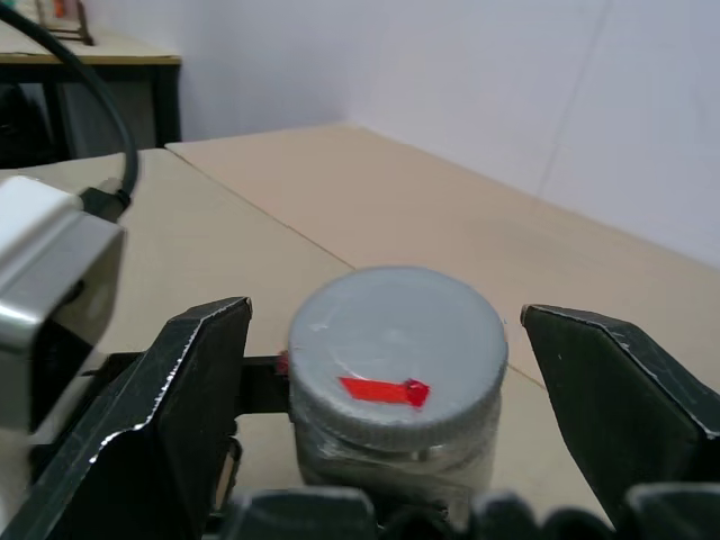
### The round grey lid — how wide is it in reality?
around 4.5 cm

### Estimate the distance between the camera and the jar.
around 8.9 cm

